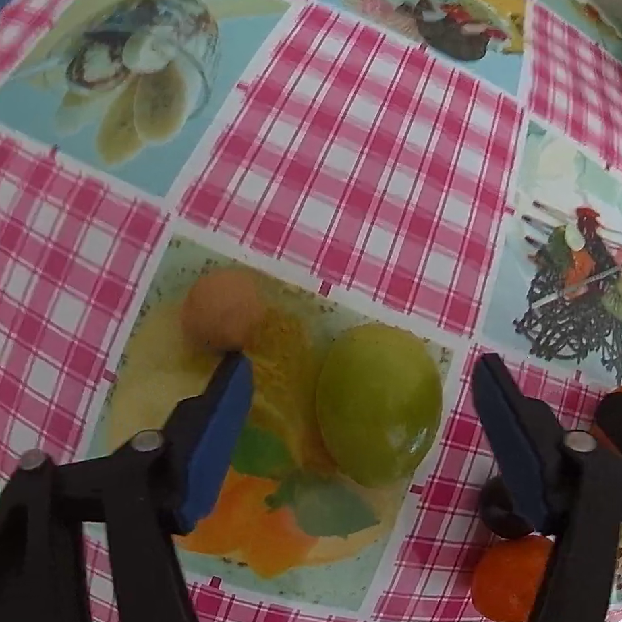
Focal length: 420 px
Quick one: is the large green fruit near (380, 405) under 8.6 cm wide?
Answer: Yes.
Compare the depth of the small brown fruit near (223, 310) and the checked tablecloth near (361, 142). Which is farther? Answer in a sentence.
Answer: I think the checked tablecloth.
The small brown fruit near (223, 310) to the large green fruit near (380, 405), how far? Answer in a sentence.
Answer: That's roughly 5.4 cm.
